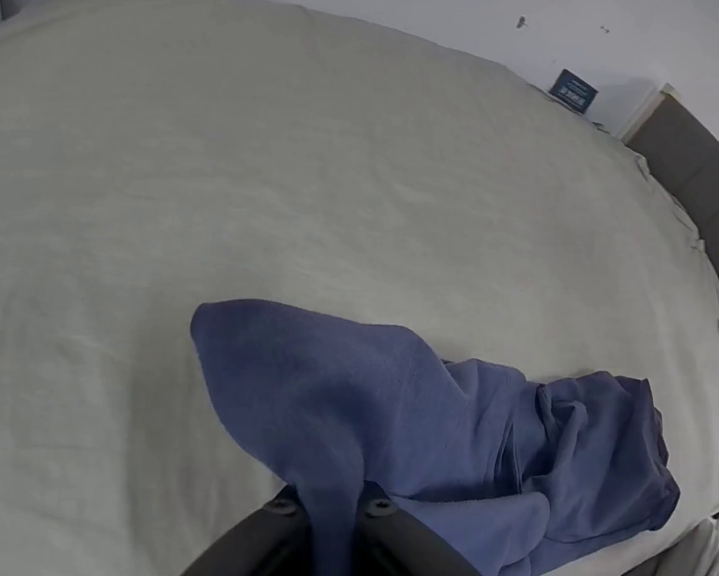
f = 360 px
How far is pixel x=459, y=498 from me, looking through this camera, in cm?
19.4 cm

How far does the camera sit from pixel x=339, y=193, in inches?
13.2 in

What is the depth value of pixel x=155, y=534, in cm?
14.6 cm

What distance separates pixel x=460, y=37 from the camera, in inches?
36.0 in

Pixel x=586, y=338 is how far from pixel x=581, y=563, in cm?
24.1 cm

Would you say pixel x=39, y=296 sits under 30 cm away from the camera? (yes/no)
yes

